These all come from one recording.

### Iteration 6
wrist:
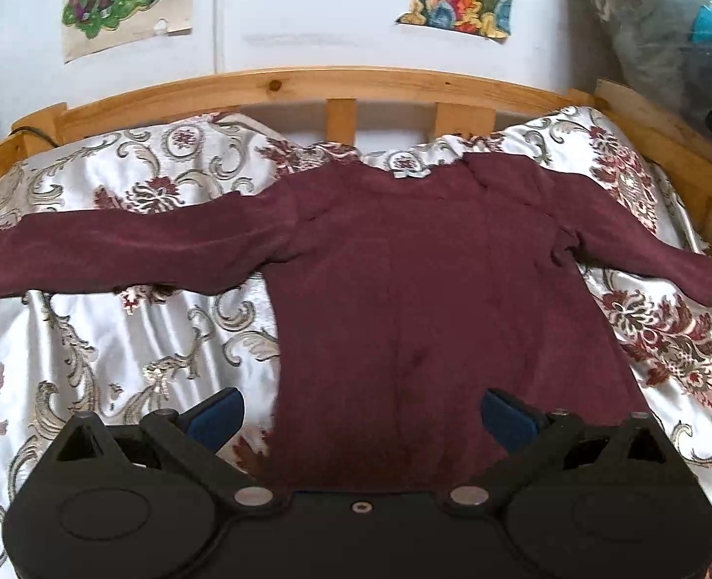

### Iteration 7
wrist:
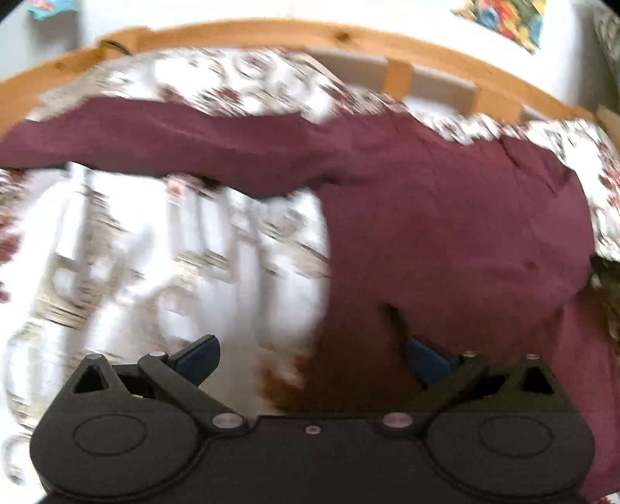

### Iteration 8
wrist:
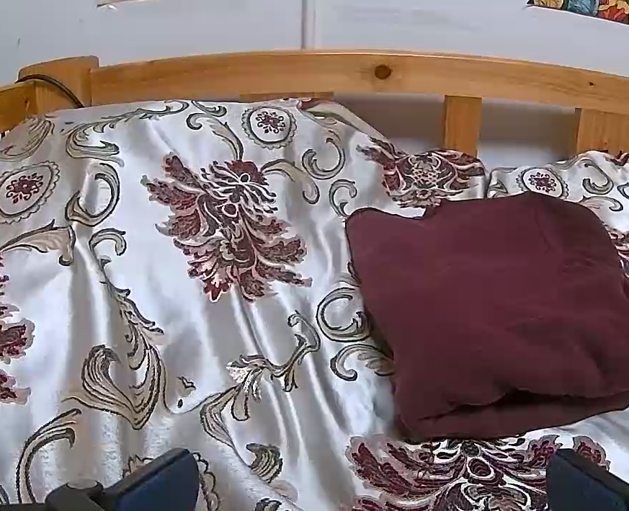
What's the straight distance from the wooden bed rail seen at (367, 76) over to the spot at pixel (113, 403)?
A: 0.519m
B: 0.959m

A

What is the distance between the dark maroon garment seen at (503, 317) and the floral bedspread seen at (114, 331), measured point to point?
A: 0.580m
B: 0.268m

B

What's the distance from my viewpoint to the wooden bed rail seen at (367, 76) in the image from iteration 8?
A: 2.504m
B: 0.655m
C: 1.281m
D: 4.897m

B

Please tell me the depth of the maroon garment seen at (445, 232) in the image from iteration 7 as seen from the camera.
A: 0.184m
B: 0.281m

B

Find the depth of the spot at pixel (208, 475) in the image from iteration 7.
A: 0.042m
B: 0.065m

A

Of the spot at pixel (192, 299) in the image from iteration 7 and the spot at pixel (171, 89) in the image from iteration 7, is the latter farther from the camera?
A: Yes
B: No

A

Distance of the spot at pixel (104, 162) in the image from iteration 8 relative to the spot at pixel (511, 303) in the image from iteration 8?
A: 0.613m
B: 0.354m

B

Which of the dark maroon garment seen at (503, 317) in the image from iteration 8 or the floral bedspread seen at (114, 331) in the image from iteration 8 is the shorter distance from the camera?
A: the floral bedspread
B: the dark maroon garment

A

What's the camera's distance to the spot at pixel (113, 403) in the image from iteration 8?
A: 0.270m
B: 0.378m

A

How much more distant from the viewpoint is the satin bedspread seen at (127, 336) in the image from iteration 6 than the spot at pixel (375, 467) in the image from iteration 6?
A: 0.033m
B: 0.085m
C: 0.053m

C

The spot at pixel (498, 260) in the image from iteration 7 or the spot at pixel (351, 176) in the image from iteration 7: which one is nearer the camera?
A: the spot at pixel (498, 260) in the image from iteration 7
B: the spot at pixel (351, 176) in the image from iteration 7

A

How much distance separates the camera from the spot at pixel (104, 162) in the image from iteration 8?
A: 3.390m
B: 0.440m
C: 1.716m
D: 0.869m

B

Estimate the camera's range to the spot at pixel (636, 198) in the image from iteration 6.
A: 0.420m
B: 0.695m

A

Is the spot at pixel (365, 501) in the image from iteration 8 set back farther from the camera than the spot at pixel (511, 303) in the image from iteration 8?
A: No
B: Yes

A

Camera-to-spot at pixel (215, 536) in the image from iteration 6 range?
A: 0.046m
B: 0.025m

A

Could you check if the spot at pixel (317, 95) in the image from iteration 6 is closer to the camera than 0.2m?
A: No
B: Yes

A

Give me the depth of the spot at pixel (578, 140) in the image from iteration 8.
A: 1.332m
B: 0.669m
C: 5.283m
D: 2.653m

B

